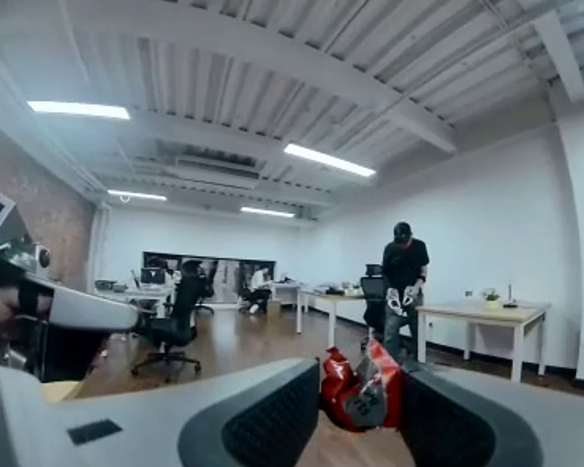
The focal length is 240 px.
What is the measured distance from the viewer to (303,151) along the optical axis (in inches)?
106.05

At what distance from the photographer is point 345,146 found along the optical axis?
3.643 m

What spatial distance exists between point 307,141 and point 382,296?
262.6 cm

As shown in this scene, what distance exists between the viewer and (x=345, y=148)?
146.04 inches

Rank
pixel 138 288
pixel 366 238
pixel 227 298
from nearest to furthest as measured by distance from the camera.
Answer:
pixel 138 288 < pixel 366 238 < pixel 227 298

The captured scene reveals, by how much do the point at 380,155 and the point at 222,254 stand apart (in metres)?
4.303

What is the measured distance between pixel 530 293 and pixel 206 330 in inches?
194.87

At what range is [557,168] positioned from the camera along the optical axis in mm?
1434

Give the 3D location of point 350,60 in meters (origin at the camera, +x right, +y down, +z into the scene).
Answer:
(0.481, -1.674, 2.020)

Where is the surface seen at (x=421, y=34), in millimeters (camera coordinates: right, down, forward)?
(980, -1725, 1520)

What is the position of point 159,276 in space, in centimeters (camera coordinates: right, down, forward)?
(-203.6, 61.6, 358.2)

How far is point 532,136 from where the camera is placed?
1.675 metres

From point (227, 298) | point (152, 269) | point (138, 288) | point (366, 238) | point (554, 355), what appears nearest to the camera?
point (554, 355)

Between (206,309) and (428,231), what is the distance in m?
5.695

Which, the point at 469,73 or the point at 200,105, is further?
the point at 200,105

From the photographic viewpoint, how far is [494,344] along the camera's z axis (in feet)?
6.261

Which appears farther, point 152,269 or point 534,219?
point 152,269

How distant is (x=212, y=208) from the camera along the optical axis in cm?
586.7

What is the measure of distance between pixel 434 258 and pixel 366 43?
2692 millimetres

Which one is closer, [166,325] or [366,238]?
[166,325]

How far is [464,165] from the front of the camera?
2.522 metres

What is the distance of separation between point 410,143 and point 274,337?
3806 mm

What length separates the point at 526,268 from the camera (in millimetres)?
1704
